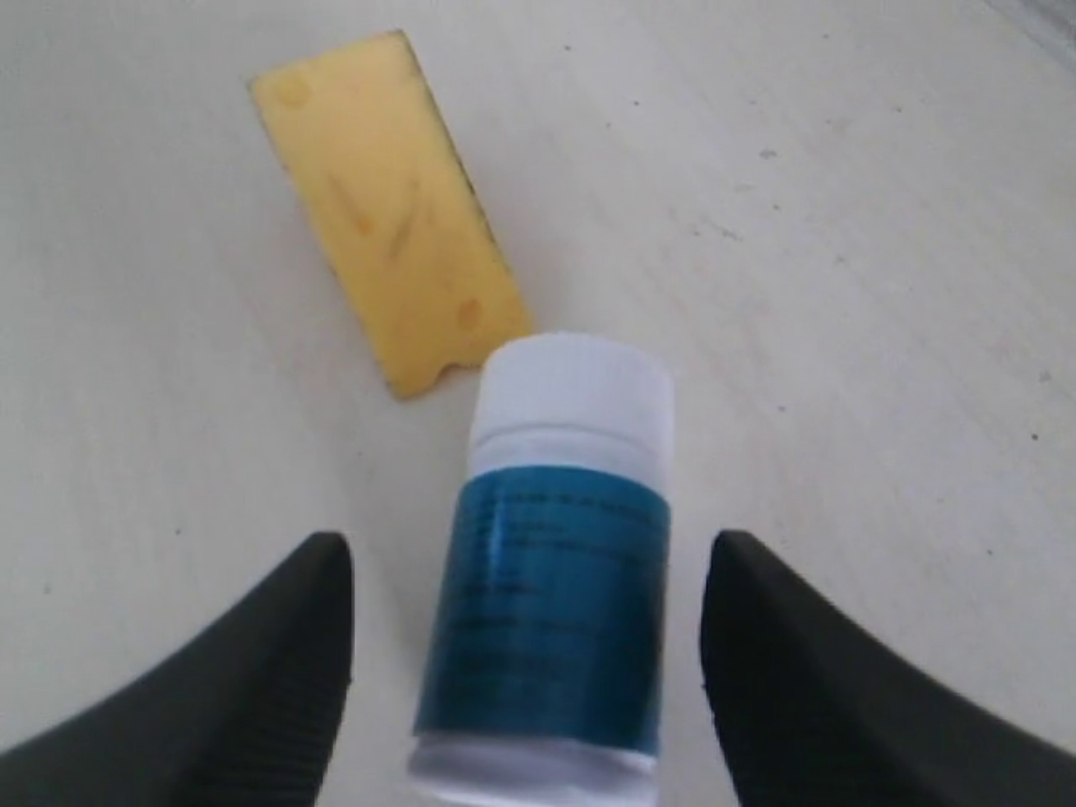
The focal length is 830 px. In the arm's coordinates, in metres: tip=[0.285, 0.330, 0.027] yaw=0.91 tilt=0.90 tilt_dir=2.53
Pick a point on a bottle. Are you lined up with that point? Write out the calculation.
Bottle: pixel (555, 572)
Where the gripper would land if lowered vertically: (531, 588)
Offset right in the picture ≈ 0.003 m
Offset up in the picture ≈ -0.001 m
Picture right, in the arm's axes = (cos(yaw), sin(yaw)) = (cos(0.91), sin(0.91)) = (0.614, 0.790)
Picture up, in the arm's axes = (-sin(yaw), cos(yaw)) = (-0.790, 0.614)
Move = offset right · picture right + offset up · picture up = 0.003 · (0.614, 0.790) + (-0.001) · (-0.790, 0.614) = (0.003, 0.002) m
New position = tip + move = (0.285, 0.330) + (0.003, 0.002) = (0.288, 0.332) m
Length of the move = √(0.003² + 0.002²) = 0.004 m
Lined up (within 0.02 m)? 0.004 < 0.02, so yes
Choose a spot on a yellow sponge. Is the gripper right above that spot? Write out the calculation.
Yellow sponge: pixel (385, 202)
Where the gripper would land if lowered vertically: (531, 588)
Offset right in the picture ≈ -0.031 m
Offset up in the picture ≈ 0.082 m
Picture right, in the arm's axes = (cos(yaw), sin(yaw)) = (cos(0.91), sin(0.91)) = (0.614, 0.790)
Picture up, in the arm's axes = (-sin(yaw), cos(yaw)) = (-0.790, 0.614)
Move = offset right · picture right + offset up · picture up = -0.031 · (0.614, 0.790) + 0.082 · (-0.790, 0.614) = (-0.084, 0.026) m
New position = tip + move = (0.285, 0.330) + (-0.084, 0.026) = (0.201, 0.356) m
Length of the move = √((-0.084)² + 0.026²) = 0.088 m
Lined up (within 0.02 m)? 0.088 ≥ 0.02, so no
